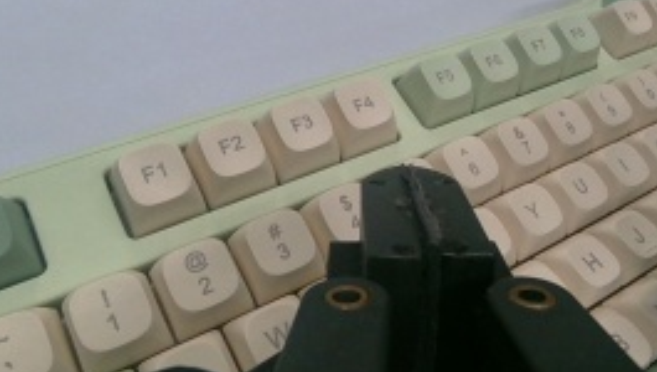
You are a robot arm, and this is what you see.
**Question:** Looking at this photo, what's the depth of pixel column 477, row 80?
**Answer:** 161 millimetres.

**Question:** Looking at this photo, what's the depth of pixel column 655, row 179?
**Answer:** 158 millimetres.

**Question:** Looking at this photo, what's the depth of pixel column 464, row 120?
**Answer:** 160 millimetres.

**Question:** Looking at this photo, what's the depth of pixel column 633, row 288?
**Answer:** 136 millimetres.

